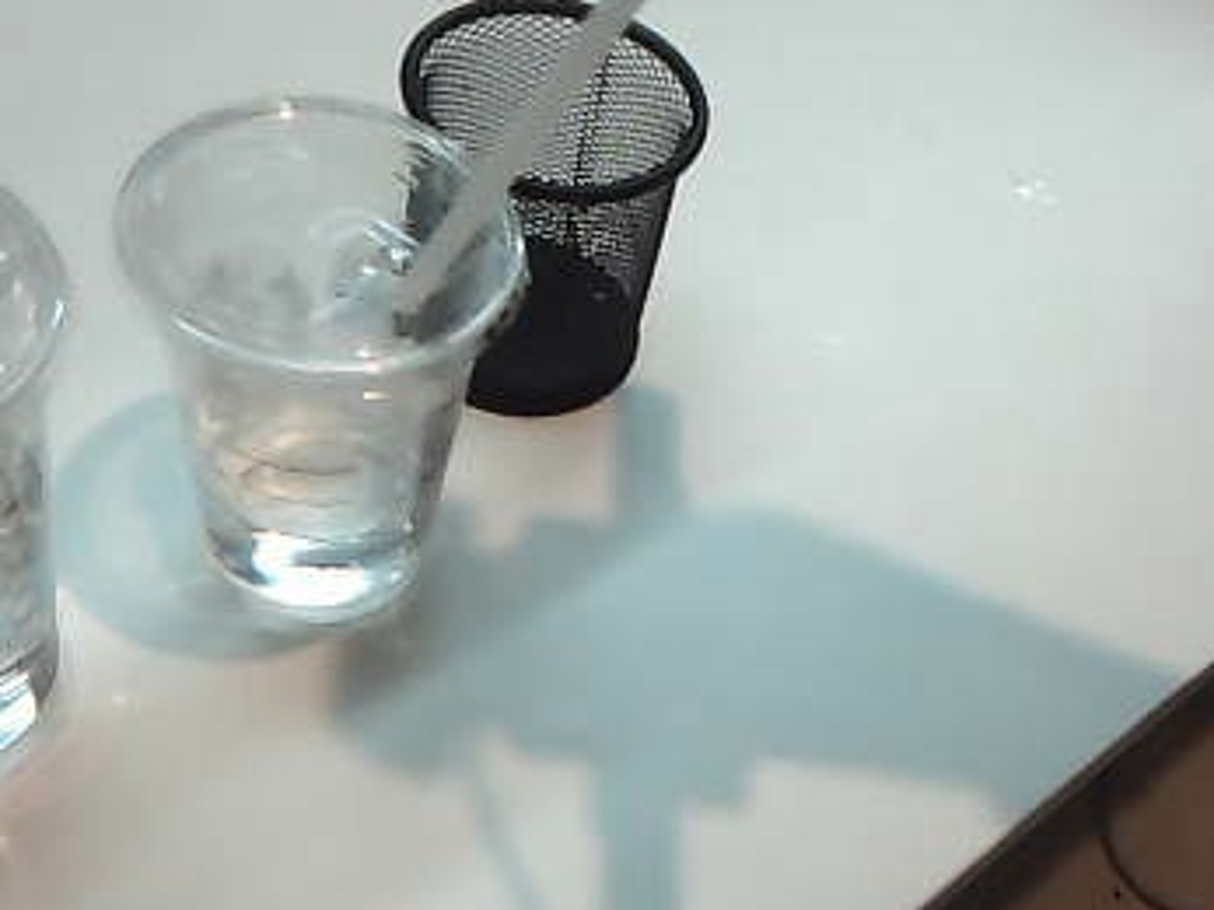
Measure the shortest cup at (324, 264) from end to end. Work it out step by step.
True size: about 13.7 cm
Edge pixels: (274, 98), (416, 563)
Size in the image = sqrt((416 - 274)^2 + (563 - 98)^2) = 486 px
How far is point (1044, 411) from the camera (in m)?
0.557
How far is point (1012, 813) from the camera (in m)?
0.454
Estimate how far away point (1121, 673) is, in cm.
49.1
